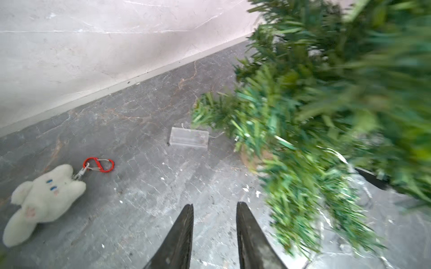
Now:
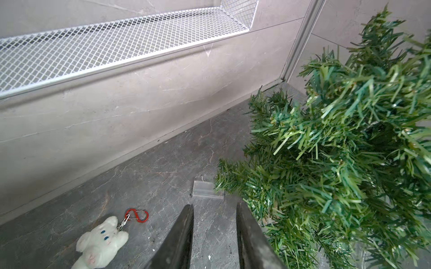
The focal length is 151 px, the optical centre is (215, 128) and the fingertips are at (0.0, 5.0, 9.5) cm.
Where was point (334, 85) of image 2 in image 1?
out of view
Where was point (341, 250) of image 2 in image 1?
[343, 196]
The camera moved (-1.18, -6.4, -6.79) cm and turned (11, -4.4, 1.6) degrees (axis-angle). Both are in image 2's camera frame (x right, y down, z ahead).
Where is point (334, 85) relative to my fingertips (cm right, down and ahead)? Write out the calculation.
In image 1: out of view, so can't triangulate
Estimated depth ≈ 11.8 cm
Right of the camera ≈ 9.4 cm
Down from the camera ≈ -3.2 cm
From the fingertips = (right, down, depth) - fingertips = (9.4, -3.2, 11.8) - (0.0, 5.0, 9.5) = (9.4, -8.2, 2.3) cm
Between the fingers? no
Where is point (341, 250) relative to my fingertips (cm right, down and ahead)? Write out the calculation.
In image 1: (343, 196)
Lens distortion: small
With the camera's turn undone = (343, 196) rotated by (-11, 4.4, -1.6) degrees = (385, 237)
Parallax in x = 385 - 341 = 44 px
Pixels from centre = 385 - 215 = 170 px
Depth = (focal length * move right - pixels from centre * move ahead) / parallax = (151 * (-1.18) - 170 * (-6.79)) / 44 = (-178.18 - (-1154.3)) / 44 = 976.12 / 44 = 22.2 cm
Right of the camera ≈ 18.7 cm
Down from the camera ≈ 17.0 cm
From the fingertips = (right, down, depth) - fingertips = (18.7, 17.0, 22.2) - (0.0, 5.0, 9.5) = (18.7, 12.0, 12.7) cm
Between the fingers? no
